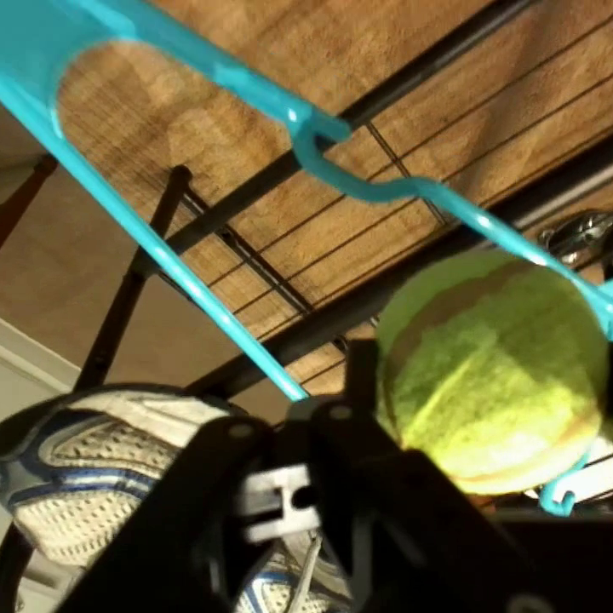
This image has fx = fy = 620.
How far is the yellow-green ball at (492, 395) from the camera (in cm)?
15.3
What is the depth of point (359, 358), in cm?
14.9
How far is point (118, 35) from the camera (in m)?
0.17
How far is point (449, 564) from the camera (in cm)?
7.5
